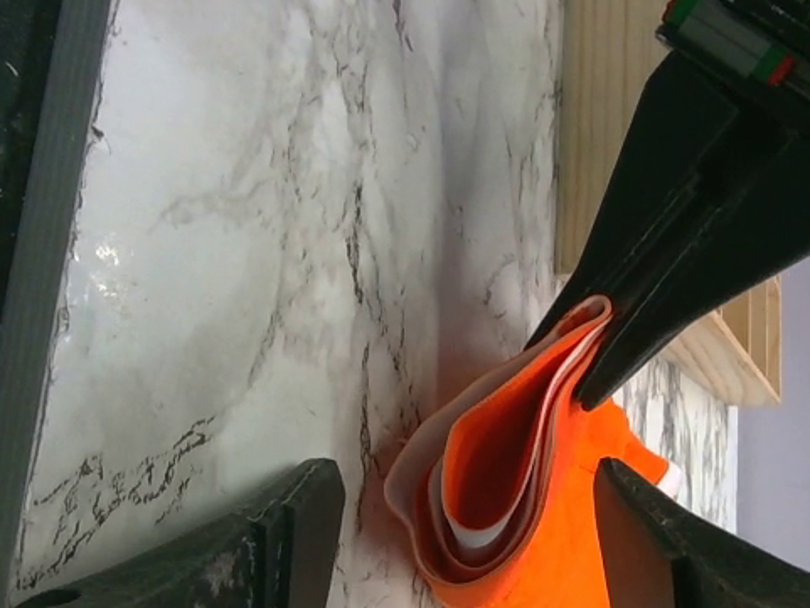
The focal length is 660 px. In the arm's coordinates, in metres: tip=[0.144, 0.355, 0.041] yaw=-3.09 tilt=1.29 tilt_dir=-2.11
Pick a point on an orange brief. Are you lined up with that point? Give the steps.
Orange brief: pixel (490, 484)
Spot straight below the gripper: (446, 474)
Offset right in the picture ≈ 0.014 m
Offset up in the picture ≈ -0.004 m
Picture right, in the arm's axes = (cos(yaw), sin(yaw)) = (cos(-3.09), sin(-3.09)) = (-0.999, -0.052)
Picture up, in the arm's axes = (-sin(yaw), cos(yaw)) = (0.052, -0.999)
Move = offset right · picture right + offset up · picture up = 0.014 · (-0.999, -0.052) + (-0.004) · (0.052, -0.999) = (-0.014, 0.003) m
Target = tip + move = (0.144, 0.355) + (-0.014, 0.003) = (0.130, 0.358) m
Length of the move = √((-0.014)² + 0.003²) = 0.014 m
Lined up (within 0.02 m)? 0.014 < 0.02, so yes
